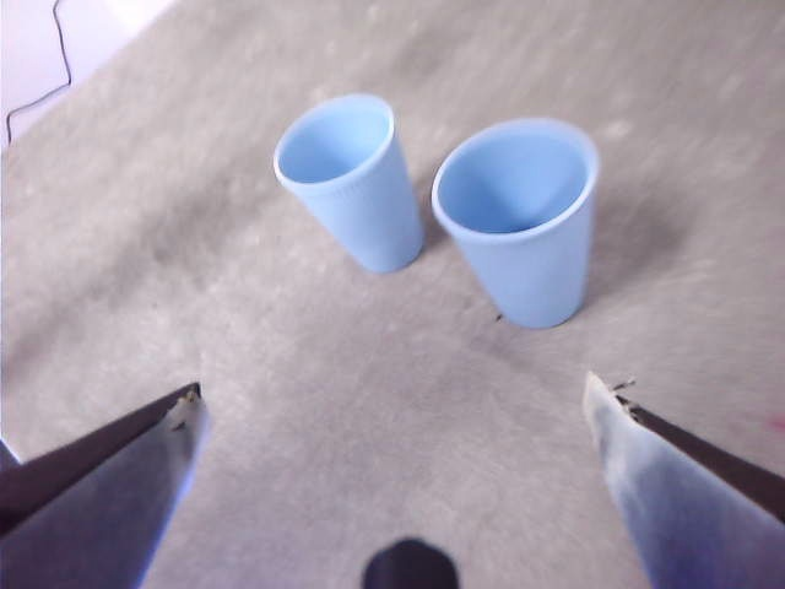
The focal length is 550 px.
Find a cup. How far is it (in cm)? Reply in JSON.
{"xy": [513, 189], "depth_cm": 32.8}
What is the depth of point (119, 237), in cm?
54.8
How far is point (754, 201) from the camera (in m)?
0.34
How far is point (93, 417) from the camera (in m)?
0.42
